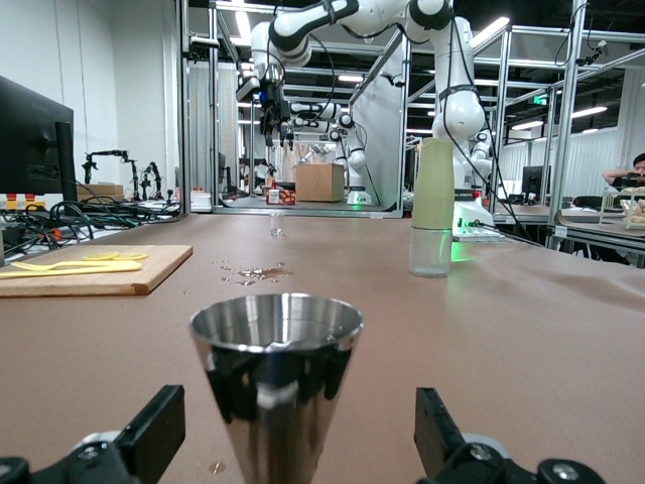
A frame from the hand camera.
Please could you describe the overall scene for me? This is a robotics workspace with a brown-covered table, on which there are a shiny metal cup, a small spill, a wooden board with yellow utensils, and a clear container with a pale green upper part. White robot arms, metal framing and a cardboard box are visible behind the table. There is also a black monitor with tangled cables on the left, and a person is partly visible on the right.
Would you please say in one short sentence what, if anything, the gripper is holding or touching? The gripper does not appear to be holding anything, as its two black jaws are apart with a shiny metal cup in view between and beyond them.
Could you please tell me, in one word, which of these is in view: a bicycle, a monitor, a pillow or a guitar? Monitor
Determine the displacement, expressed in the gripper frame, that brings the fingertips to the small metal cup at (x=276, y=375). The fingertips need to go 0.6 centimeters to the left, 2.3 centimeters up and 3.5 centimeters back.
